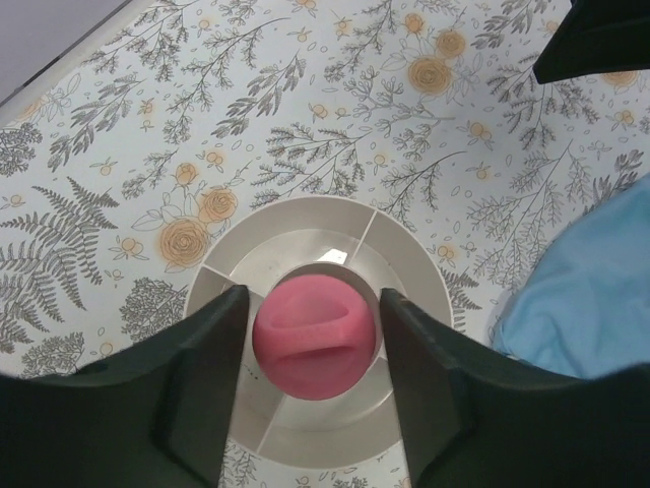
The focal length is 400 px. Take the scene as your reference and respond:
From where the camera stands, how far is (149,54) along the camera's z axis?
350 mm

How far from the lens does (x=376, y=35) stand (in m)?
0.36

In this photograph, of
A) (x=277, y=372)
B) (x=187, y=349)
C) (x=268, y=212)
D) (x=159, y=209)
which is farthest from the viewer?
(x=159, y=209)

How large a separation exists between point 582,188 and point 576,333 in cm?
13.1

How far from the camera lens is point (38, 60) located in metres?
0.35

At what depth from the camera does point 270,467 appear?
0.29 metres

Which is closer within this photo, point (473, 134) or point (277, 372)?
point (277, 372)

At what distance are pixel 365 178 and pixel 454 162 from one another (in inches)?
3.16

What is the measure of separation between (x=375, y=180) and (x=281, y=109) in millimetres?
102

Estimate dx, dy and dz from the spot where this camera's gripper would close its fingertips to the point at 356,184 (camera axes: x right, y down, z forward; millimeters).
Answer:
(35, -71, 186)

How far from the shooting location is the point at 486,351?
0.286 feet

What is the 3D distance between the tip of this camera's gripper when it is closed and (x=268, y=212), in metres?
0.11

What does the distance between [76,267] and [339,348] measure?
269 mm

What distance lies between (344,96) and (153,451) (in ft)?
1.10

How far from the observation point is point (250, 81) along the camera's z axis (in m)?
0.35

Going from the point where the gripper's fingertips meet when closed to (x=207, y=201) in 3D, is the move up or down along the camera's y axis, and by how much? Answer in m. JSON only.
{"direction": "up", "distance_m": 0.055}

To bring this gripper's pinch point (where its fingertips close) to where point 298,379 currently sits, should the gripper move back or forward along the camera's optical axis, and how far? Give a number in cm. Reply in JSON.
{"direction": "back", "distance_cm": 2.0}

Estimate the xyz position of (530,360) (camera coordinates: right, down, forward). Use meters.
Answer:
(0.161, 0.085, 0.298)

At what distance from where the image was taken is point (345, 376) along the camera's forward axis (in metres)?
0.13

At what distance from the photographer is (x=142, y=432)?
0.207ft

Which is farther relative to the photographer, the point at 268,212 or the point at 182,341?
the point at 268,212

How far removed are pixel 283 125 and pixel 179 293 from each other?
0.539 feet

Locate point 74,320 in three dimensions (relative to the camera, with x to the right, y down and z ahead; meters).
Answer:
(-0.185, 0.056, 0.301)

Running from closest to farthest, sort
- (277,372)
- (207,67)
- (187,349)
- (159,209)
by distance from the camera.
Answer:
(187,349)
(277,372)
(159,209)
(207,67)

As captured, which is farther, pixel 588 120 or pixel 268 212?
pixel 588 120

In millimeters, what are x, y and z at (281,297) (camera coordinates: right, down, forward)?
(-12, 17, 136)

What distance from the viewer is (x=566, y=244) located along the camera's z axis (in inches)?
12.70
